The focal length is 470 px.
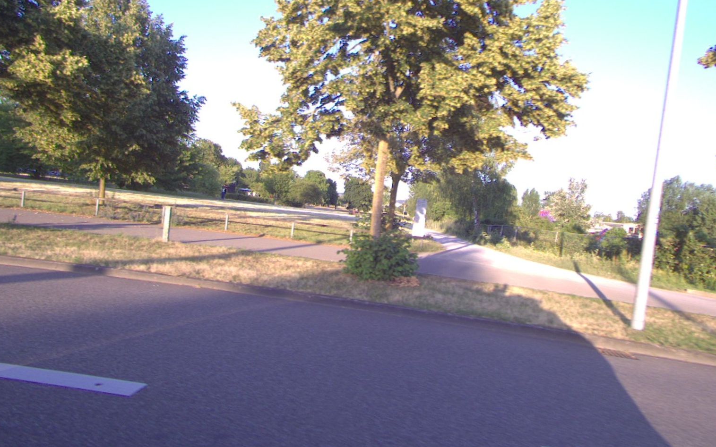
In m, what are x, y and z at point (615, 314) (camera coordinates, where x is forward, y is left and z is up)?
(9.99, -5.60, -1.89)

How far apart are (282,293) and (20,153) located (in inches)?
1847

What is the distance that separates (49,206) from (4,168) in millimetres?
32231

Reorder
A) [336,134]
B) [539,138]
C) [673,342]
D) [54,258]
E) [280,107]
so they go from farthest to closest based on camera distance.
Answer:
[336,134], [280,107], [539,138], [54,258], [673,342]

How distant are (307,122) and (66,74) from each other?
5.34 meters

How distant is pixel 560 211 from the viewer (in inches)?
3053

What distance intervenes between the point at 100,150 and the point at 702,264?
24630mm

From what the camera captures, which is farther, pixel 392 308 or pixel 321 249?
pixel 321 249

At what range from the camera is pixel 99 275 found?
25.6 ft

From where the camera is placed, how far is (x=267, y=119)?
33.2 feet

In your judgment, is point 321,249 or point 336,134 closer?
point 336,134

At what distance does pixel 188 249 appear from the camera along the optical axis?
1174 cm

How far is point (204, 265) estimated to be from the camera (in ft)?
31.1

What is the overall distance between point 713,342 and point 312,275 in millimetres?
7461

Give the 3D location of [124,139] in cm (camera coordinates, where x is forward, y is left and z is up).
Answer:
(1658, 818, 286)

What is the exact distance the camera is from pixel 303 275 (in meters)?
9.66

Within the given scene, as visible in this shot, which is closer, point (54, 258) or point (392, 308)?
point (392, 308)

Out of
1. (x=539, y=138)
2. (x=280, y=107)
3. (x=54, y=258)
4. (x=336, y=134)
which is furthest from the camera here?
(x=336, y=134)

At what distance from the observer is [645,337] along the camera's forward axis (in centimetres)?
761

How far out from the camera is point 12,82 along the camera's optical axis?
10301 millimetres

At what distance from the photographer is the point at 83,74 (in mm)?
11059

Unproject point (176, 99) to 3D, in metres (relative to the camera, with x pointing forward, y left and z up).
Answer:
(17.92, 6.90, 4.55)

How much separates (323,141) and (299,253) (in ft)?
14.1
